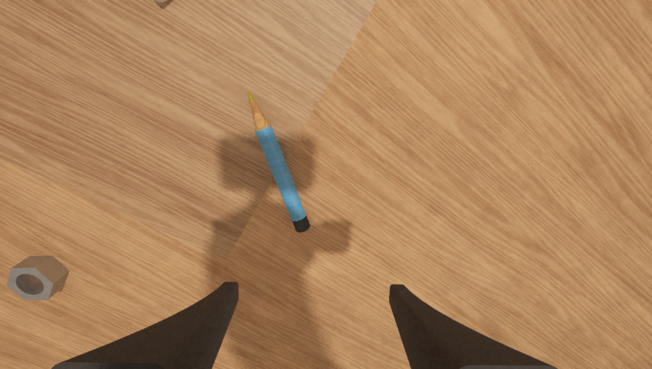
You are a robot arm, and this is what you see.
How far are the gripper fingertips from the nut, in meters?
=> 0.280 meters
Relative to the gripper, where exactly is the marker at (279,167): left/right, above/below, ahead/behind, in meters?
=> left 0.027 meters; up 0.040 meters; forward 0.107 meters
What about the point at (527,253), within 0.1 meters of the jaw tips?
=> no
What do the fingertips have to move, sideways, up/down and forward/back, to reach the point at (261,352), in meters?
=> left 0.057 meters; down 0.155 meters; forward 0.160 meters
